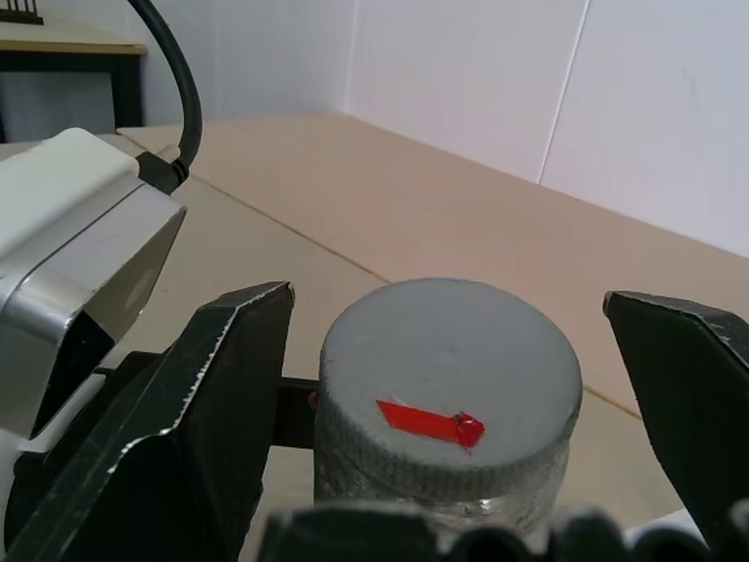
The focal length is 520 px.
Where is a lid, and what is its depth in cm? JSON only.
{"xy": [450, 360], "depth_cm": 8.3}
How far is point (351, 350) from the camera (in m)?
0.083
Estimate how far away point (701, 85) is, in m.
0.613
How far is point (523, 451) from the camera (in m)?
0.071
